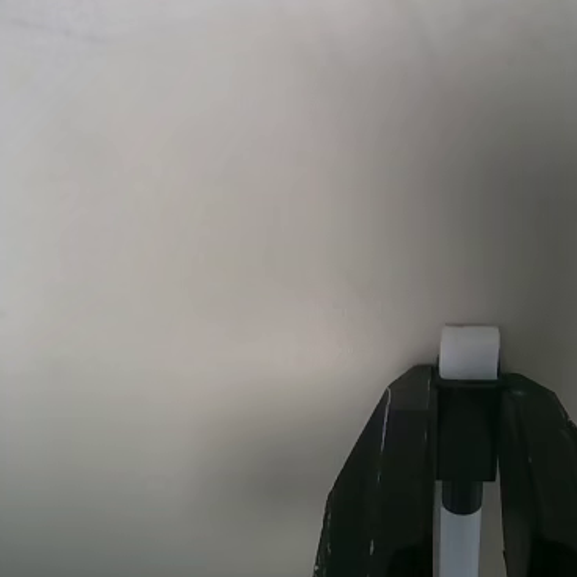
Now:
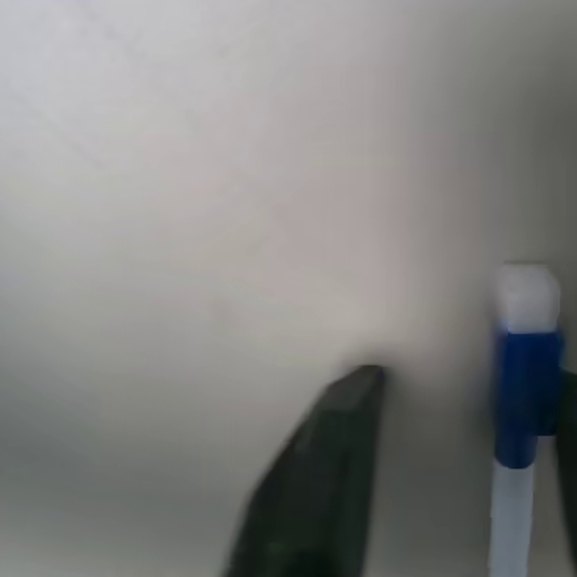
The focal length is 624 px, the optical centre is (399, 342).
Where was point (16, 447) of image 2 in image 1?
hidden
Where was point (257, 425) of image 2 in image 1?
out of view
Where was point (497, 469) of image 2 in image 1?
out of view
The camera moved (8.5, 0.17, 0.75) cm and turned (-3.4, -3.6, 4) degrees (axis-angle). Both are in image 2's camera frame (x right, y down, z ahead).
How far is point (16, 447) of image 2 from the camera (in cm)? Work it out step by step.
In image 1: hidden, so can't triangulate
Depth ≈ 13.4 cm
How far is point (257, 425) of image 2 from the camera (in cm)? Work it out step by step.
In image 1: out of view, so can't triangulate
Depth ≈ 13.1 cm
